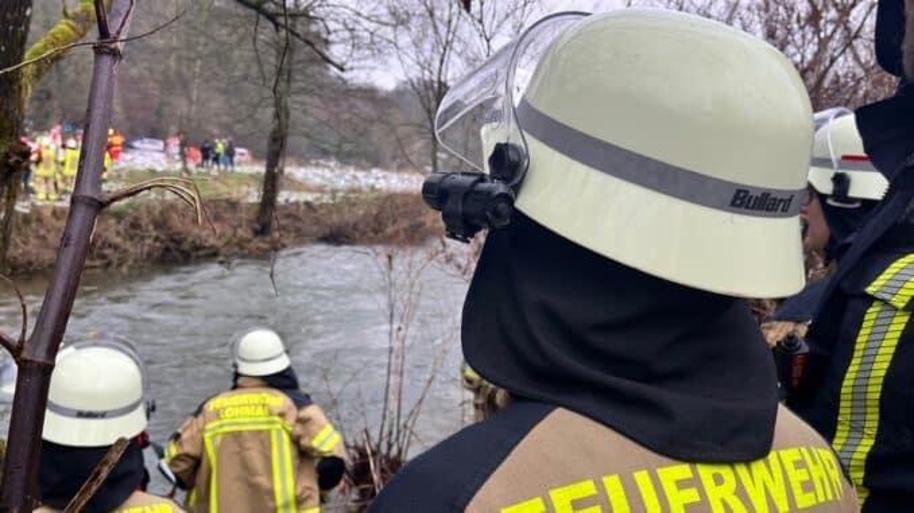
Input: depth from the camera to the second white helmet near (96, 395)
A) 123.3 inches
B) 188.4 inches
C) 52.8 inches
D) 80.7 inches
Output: D) 80.7 inches
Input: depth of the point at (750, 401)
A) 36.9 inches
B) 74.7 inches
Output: A) 36.9 inches
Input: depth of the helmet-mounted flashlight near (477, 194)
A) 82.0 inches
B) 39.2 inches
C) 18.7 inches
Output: B) 39.2 inches
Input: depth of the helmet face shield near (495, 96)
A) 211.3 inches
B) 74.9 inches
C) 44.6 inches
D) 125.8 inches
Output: C) 44.6 inches
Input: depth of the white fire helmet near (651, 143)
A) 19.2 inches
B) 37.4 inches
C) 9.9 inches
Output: B) 37.4 inches
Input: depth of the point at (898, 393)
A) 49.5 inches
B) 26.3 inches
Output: A) 49.5 inches
